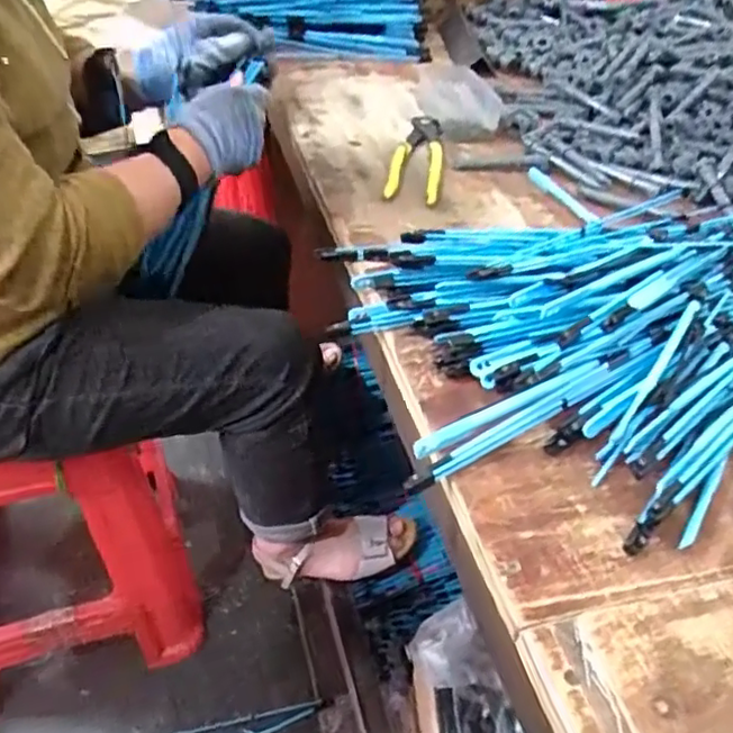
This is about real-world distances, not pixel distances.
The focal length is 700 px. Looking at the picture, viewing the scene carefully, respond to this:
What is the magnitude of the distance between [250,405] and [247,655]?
599 millimetres

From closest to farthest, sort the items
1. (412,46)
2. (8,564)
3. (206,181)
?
(206,181) < (412,46) < (8,564)

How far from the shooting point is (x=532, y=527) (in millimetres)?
384

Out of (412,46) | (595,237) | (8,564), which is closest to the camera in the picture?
(595,237)

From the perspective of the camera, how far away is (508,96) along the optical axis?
32.29 inches

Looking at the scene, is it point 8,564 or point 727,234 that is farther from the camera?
point 8,564

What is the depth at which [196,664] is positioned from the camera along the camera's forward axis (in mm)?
1147

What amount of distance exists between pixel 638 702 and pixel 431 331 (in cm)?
25.8

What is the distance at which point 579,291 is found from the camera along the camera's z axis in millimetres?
486

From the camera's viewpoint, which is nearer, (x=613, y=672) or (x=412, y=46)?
(x=613, y=672)

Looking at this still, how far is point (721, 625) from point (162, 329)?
0.558 metres

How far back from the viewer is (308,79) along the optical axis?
858 millimetres

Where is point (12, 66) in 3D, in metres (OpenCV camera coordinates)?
(-0.285, -0.241, 0.563)

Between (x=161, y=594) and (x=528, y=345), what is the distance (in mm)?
832

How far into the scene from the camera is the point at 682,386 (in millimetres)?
447

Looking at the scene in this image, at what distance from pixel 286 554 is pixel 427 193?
577 millimetres

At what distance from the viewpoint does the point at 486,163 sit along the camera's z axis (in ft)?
2.311

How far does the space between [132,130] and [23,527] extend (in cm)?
80.7

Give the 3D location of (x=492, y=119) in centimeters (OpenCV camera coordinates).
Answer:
(13.5, -26.4, 74.8)

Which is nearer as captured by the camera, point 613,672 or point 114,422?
point 613,672

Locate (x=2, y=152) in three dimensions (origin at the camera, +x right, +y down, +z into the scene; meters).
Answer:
(-0.247, -0.145, 0.475)

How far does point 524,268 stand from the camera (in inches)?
19.95

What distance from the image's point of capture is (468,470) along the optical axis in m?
0.408
